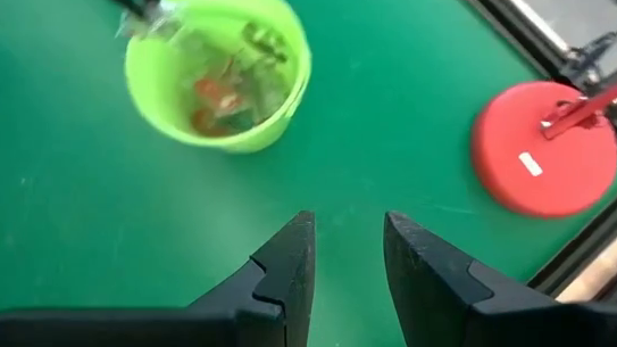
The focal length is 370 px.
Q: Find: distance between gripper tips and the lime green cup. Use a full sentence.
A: From the end effector fingertips to the lime green cup it is 30.2 centimetres.
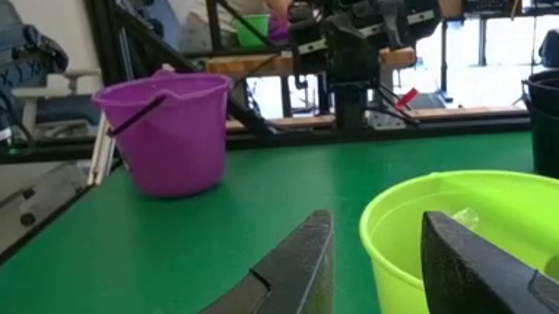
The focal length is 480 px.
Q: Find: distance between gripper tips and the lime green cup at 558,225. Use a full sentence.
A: From the end effector fingertips to the lime green cup at 558,225 it is 23.1 centimetres.
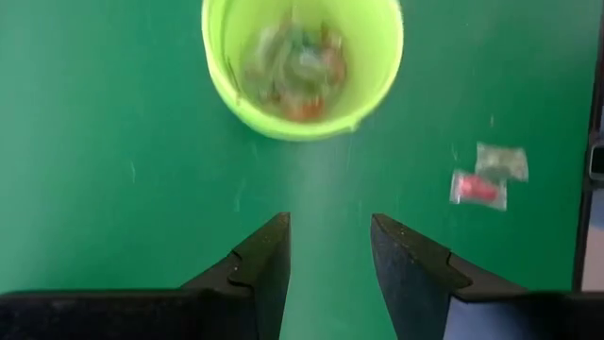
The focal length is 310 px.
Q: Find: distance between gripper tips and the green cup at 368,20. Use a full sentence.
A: From the end effector fingertips to the green cup it is 20.0 centimetres.
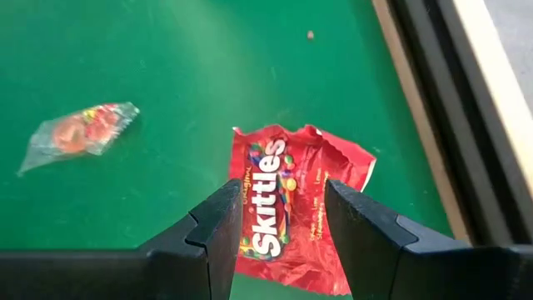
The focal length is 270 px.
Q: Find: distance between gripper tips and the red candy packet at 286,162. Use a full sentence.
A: From the end effector fingertips to the red candy packet at 286,162 it is 2.6 centimetres.
